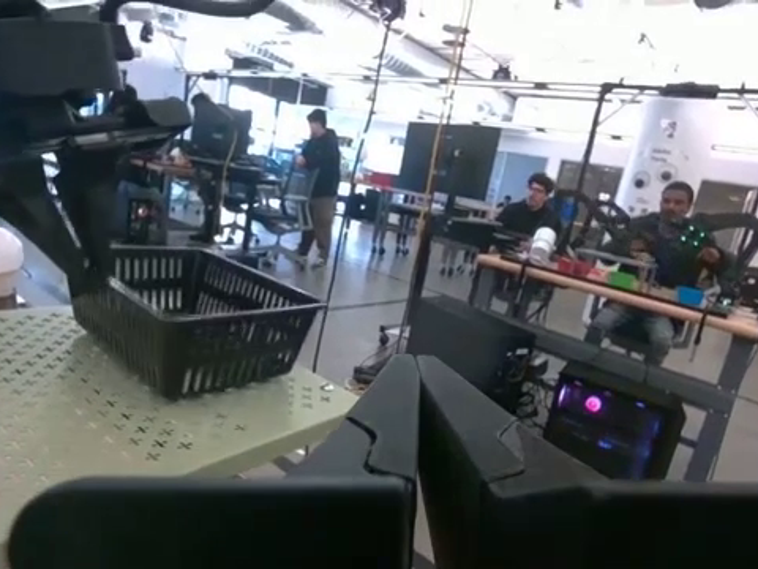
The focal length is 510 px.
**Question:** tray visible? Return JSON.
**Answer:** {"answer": true}

